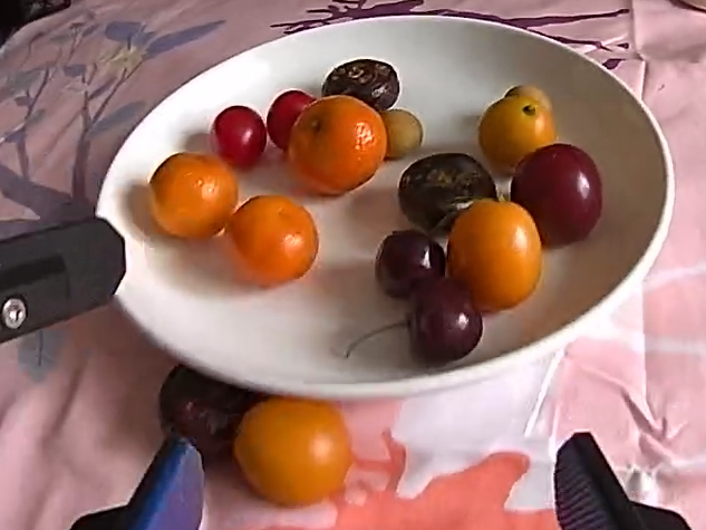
**If a spotlight sweeping sideways lit the smooth orange fruit at (339, 136) first and then the orange citrus fruit at (191, 186), which way was it moving, right or left?**
Left.

**Moving sideways at a steady speed, the orange citrus fruit at (191, 186) would exit the picture slowest by heading which way, left or right?**
Right.

